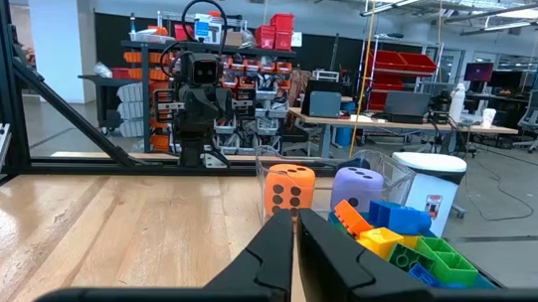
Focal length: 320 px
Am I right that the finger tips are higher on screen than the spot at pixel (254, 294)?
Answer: yes
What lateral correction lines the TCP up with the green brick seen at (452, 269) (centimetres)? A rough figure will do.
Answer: right 18 cm
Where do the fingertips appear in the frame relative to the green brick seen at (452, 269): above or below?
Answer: above
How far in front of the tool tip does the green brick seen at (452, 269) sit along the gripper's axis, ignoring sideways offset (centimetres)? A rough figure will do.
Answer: 17 cm
